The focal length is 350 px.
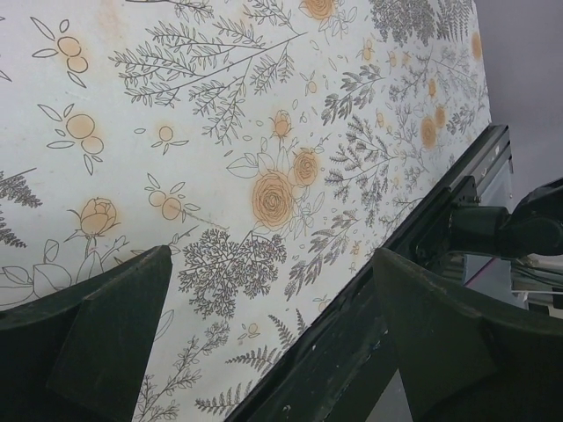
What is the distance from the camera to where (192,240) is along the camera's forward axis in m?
0.205

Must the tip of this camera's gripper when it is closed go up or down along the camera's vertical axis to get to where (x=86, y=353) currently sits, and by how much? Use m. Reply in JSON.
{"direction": "down", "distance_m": 0.017}

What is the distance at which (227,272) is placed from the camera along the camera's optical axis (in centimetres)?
22.3

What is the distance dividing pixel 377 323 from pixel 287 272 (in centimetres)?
14.6

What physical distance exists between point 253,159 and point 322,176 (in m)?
0.072

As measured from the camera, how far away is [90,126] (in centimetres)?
16.6

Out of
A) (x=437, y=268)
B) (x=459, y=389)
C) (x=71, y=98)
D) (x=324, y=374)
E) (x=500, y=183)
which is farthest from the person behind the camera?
(x=500, y=183)

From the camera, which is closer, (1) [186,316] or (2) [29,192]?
(2) [29,192]

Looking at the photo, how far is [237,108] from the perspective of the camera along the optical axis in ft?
0.734

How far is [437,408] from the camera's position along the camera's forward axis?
0.297 feet

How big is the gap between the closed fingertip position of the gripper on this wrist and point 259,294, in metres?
0.100

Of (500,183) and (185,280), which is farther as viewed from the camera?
(500,183)

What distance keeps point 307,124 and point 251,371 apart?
0.611 ft

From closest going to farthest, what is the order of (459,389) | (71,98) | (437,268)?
1. (459,389)
2. (71,98)
3. (437,268)

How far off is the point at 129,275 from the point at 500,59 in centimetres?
66.0

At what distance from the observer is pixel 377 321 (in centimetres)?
34.7

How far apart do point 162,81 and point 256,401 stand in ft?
0.717

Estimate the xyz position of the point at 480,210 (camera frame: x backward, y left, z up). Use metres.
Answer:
(-0.420, -0.253, 0.005)

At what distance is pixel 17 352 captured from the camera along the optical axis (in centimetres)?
6.3

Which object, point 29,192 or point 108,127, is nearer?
point 29,192

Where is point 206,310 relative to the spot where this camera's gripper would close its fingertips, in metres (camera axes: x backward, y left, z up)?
(-0.064, 0.041, -0.042)

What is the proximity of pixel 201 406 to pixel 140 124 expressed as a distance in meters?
0.172

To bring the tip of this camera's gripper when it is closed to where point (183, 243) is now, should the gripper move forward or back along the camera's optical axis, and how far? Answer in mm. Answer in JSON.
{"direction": "forward", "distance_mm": 52}

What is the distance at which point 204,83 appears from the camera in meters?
0.207

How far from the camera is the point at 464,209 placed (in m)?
0.435

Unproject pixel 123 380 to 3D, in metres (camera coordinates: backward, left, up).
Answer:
(-0.106, 0.047, -0.051)

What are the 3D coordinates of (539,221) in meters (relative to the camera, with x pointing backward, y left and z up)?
(-0.348, -0.271, -0.007)
